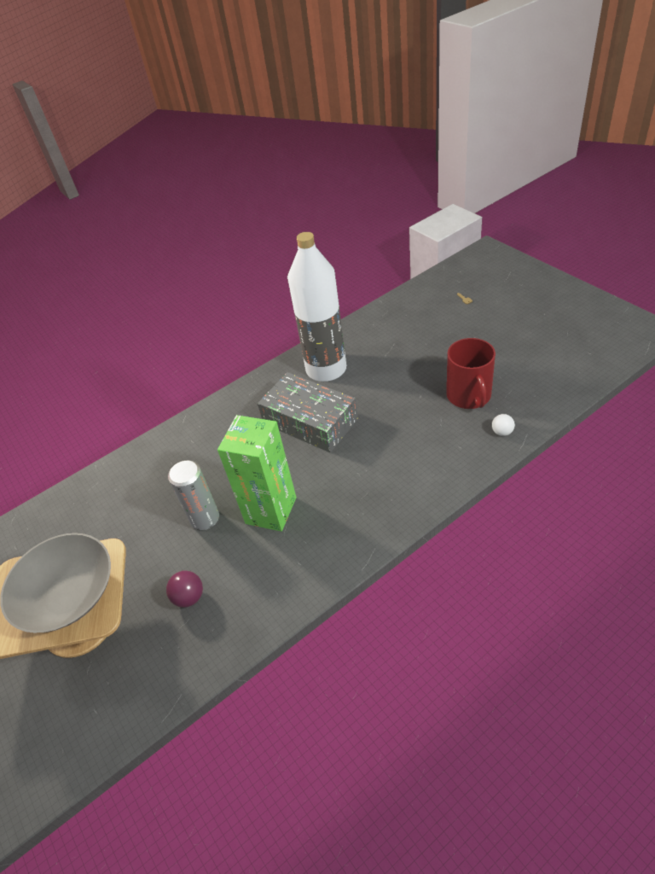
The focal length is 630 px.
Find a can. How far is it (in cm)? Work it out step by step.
Location: (194, 494)
Edge pixels: (180, 502), (208, 488)
Size in pixels = √((208 − 180)² + (502 − 488)²) = 31 px
True size ≈ 5.1 cm
Depth = focal length × true size / size in pixels = 630 × 5.1 / 31 = 103.6 cm
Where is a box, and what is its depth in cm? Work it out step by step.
Location: (257, 472)
Edge pixels: (230, 481), (287, 466)
Size in pixels = √((287 − 230)² + (481 − 466)²) = 59 px
True size ≈ 9.9 cm
Depth = focal length × true size / size in pixels = 630 × 9.9 / 59 = 105.7 cm
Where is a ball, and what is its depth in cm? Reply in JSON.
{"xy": [503, 424], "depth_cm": 114.2}
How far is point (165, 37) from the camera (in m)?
4.319
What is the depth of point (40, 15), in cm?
375.1
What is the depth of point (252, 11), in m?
3.937
